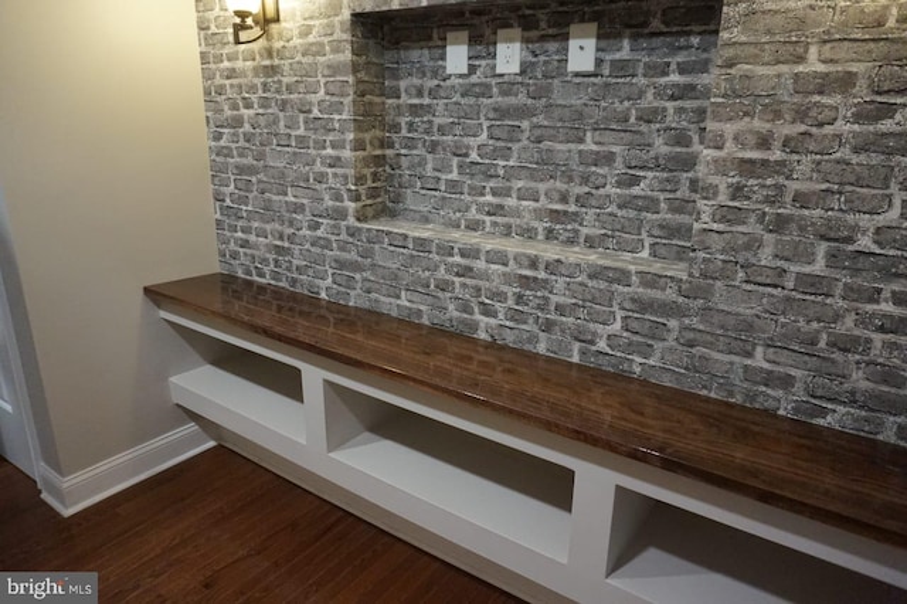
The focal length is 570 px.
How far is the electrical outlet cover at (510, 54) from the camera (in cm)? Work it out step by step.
Endpoints: (509, 28), (507, 74)
Actual size ≈ 16.5 cm
Apparent size = √((509 - 507)² + (74 - 28)²) = 46 px
Distance = focal length · actual size / apparent size = 570 · 16.5 / 46 = 204.5 cm
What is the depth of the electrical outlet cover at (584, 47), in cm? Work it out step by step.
Endpoints: (583, 22), (581, 72)
Actual size ≈ 16.5 cm
Apparent size = √((583 - 581)² + (72 - 22)²) = 50 px
Distance = focal length · actual size / apparent size = 570 · 16.5 / 50 = 188.1 cm
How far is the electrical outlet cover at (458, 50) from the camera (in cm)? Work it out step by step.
Endpoints: (457, 30), (457, 75)
Actual size ≈ 16.7 cm
Apparent size = 75 - 30 = 45 px
Distance = focal length · actual size / apparent size = 570 · 16.7 / 45 = 211.5 cm
